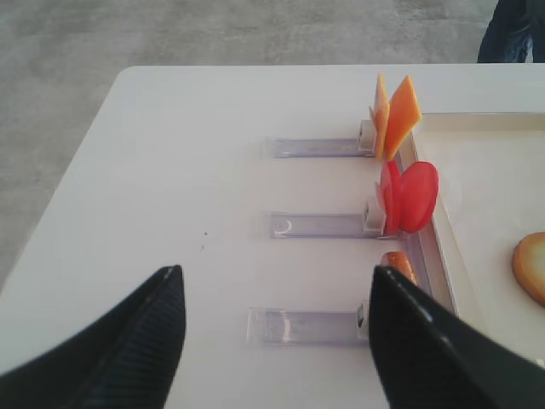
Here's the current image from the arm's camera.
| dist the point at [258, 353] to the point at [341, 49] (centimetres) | 198 |
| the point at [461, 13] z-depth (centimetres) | 231 |
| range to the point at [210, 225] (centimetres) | 50 |
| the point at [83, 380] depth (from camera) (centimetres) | 7 |
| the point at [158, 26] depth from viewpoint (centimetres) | 239 |
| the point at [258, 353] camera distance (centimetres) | 40 |
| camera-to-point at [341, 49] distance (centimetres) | 214 |
